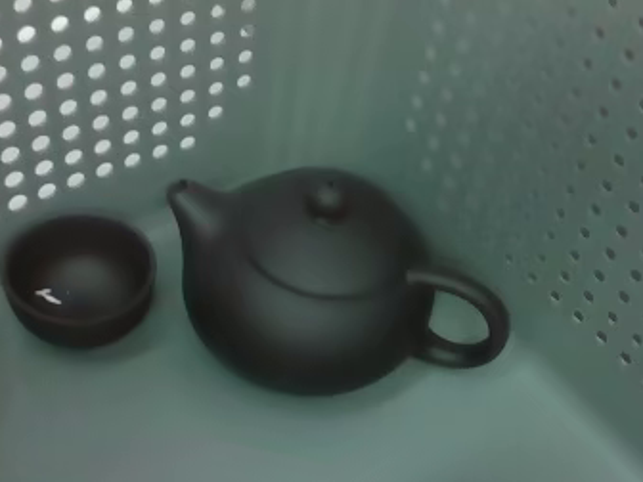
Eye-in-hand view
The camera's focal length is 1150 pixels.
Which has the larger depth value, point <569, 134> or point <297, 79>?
Probably point <297, 79>.
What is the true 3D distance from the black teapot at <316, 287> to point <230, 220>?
3.3cm or so.
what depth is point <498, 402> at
Looks like 37.3cm.
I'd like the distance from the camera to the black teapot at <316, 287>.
33.8cm.
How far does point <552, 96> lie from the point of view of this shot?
It's 32.7cm away.
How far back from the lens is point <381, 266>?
The camera is 34.7cm from point <381, 266>.
